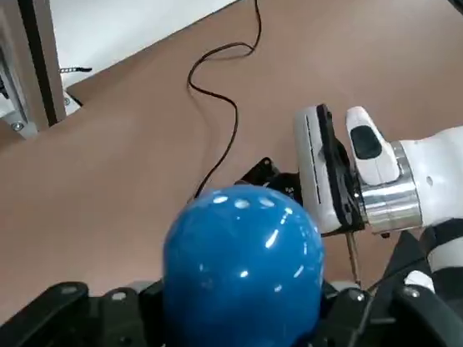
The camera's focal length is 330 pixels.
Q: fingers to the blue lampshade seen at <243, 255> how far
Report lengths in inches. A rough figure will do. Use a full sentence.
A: The distance from the fingertips to the blue lampshade seen at <243, 255> is 2 in.
